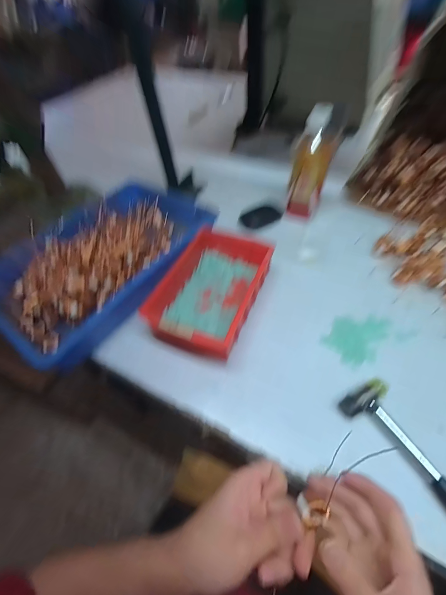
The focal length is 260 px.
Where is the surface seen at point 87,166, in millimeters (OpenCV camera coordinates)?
(-320, -310, 623)

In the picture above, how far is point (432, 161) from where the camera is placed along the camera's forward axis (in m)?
0.461

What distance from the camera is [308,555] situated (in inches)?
7.46

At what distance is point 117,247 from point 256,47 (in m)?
0.665

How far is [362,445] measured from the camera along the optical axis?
0.971 feet

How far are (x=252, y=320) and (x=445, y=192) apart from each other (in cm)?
42.3

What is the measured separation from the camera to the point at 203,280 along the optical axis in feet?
1.501

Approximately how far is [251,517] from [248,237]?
1.341 feet

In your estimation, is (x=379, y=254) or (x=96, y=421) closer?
(x=379, y=254)

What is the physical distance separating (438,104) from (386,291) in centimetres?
37.9

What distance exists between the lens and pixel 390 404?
32.3 cm

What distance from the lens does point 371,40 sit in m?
0.575

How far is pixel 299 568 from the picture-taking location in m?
0.184

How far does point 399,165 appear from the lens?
0.486 meters

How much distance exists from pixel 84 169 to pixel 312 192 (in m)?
0.518

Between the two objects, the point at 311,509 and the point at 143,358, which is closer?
the point at 311,509

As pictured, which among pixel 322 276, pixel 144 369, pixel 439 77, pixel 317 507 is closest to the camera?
pixel 317 507

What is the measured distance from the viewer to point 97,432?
1007 mm

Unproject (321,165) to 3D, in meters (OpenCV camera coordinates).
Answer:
(0.175, -0.234, 0.467)

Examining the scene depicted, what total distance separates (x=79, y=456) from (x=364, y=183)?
4.081 feet

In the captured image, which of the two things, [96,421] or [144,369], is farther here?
[96,421]

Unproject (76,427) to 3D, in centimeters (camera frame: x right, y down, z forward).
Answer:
(-54.4, 48.3, 97.8)

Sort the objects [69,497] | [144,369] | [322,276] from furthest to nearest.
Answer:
[69,497]
[322,276]
[144,369]
